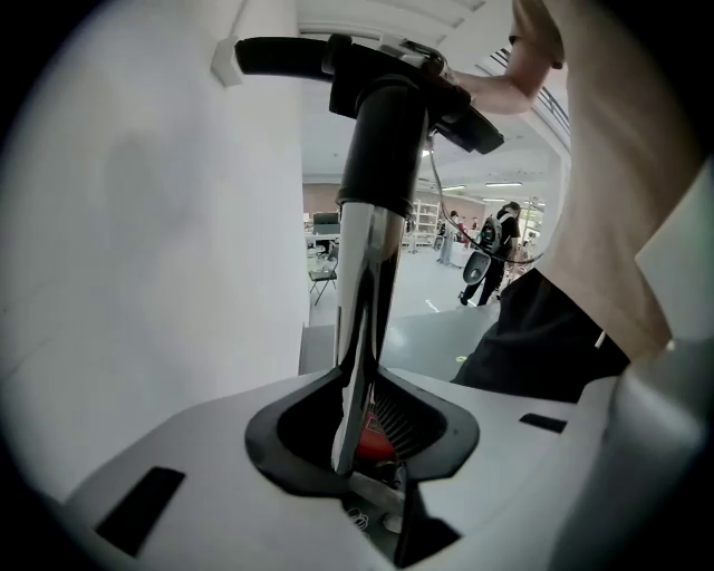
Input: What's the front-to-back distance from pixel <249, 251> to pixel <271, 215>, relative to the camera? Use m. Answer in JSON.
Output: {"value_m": 0.23}
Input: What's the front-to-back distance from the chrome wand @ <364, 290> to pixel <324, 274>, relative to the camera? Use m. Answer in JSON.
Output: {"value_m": 2.37}
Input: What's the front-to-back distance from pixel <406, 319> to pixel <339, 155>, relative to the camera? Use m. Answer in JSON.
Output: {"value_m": 1.87}
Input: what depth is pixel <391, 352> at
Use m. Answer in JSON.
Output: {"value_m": 1.31}
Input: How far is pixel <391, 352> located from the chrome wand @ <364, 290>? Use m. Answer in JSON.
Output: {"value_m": 1.36}
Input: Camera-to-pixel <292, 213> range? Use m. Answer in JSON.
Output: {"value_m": 1.24}
